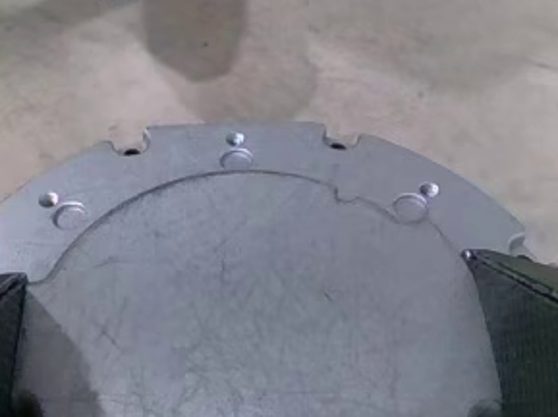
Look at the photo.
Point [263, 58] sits 181 mm from the camera.
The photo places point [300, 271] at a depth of 101 mm.
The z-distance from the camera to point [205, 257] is 102 mm.
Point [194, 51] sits 182 mm from the camera.
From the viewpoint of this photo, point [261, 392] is 90 mm away.
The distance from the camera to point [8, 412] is 85 mm.
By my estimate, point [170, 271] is 100 mm from the camera.
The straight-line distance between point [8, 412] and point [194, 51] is 115 mm.
